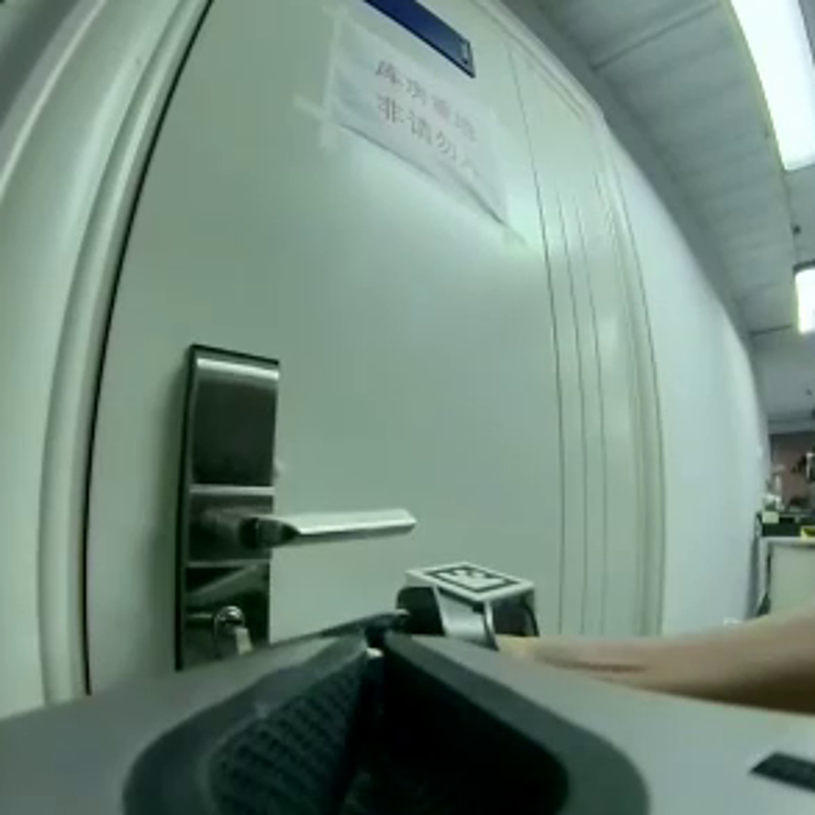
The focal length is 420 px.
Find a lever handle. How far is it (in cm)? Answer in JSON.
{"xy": [332, 529], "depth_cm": 25.9}
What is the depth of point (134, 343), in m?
0.255
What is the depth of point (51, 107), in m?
0.204
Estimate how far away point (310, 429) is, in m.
0.330
